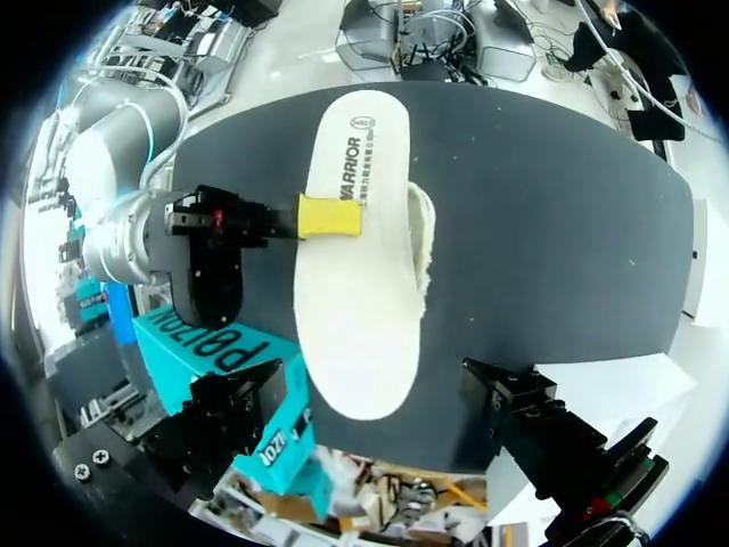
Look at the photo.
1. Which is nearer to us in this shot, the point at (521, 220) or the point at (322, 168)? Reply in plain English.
The point at (322, 168) is in front.
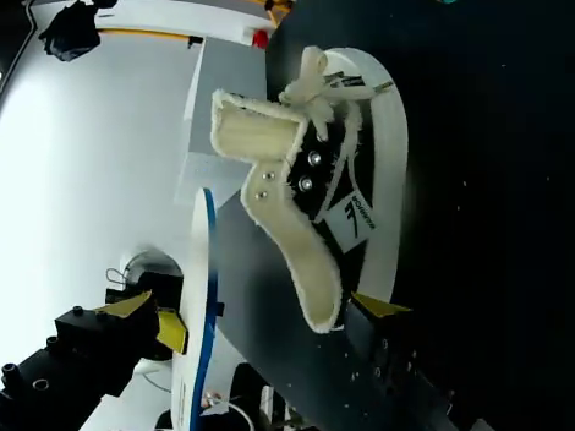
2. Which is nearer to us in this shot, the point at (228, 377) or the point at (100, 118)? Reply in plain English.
The point at (100, 118) is in front.
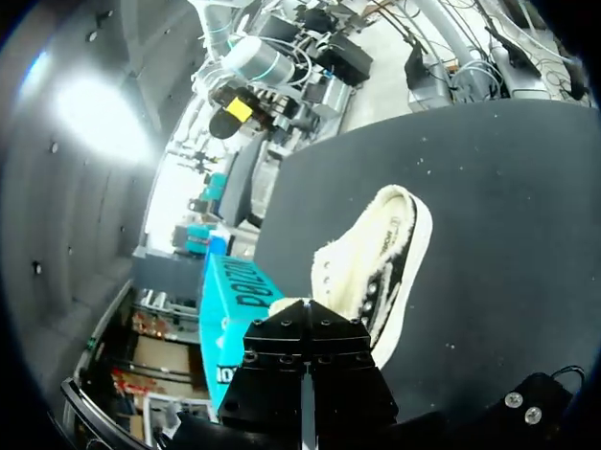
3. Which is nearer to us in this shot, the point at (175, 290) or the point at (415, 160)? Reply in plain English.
The point at (415, 160) is in front.
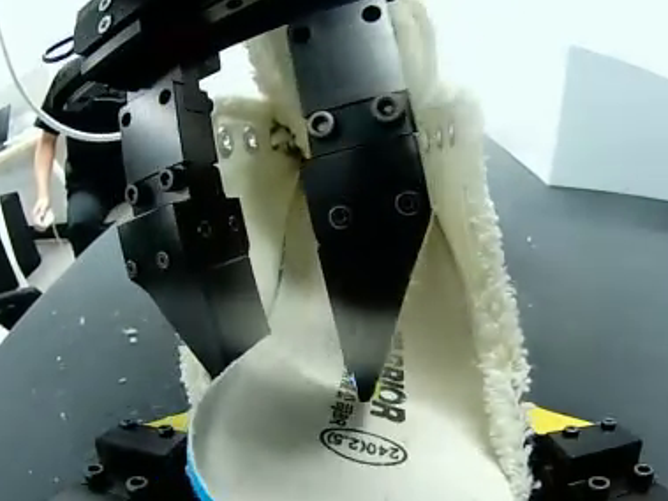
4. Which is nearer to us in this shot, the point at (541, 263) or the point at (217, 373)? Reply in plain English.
The point at (217, 373) is in front.
